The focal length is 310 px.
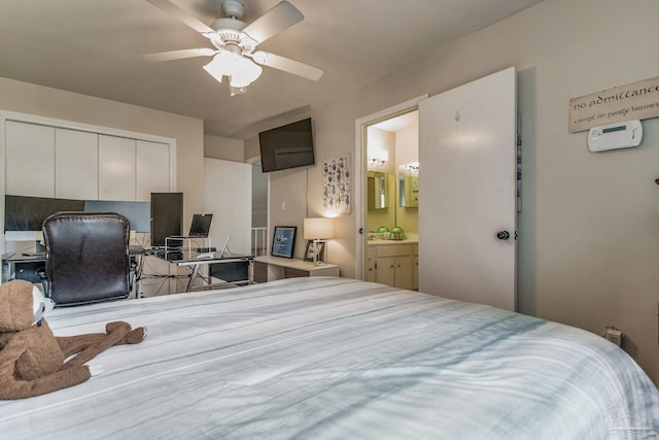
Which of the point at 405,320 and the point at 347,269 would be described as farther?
the point at 347,269

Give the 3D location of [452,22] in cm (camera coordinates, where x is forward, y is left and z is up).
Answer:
(220, -86, 139)

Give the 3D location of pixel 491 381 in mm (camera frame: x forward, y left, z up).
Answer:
(720, -373, -372)

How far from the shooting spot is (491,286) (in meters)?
2.13

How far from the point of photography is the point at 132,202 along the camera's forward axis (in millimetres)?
3758

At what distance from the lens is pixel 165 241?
3729mm

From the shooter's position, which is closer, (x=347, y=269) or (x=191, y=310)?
(x=191, y=310)

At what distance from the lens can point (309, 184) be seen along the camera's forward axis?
3.98m

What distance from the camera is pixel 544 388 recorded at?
699 mm

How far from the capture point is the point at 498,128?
206 centimetres

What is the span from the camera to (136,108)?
12.8ft

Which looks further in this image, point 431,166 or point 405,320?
point 431,166

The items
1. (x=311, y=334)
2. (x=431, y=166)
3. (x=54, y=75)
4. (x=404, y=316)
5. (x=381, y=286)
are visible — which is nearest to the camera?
(x=311, y=334)

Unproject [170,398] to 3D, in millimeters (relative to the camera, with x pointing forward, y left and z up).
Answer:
(663, 337, -377)

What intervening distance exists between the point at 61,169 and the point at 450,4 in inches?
163

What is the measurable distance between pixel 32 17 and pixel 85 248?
65.5 inches

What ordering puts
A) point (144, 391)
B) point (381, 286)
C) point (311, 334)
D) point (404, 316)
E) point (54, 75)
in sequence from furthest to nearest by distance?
point (54, 75) > point (381, 286) > point (404, 316) > point (311, 334) > point (144, 391)

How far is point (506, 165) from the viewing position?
2029 millimetres

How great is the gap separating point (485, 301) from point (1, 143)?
15.4 feet

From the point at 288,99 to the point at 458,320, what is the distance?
10.2ft

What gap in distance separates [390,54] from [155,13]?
1.76 metres

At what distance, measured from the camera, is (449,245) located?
240 centimetres

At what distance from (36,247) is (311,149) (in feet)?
10.1
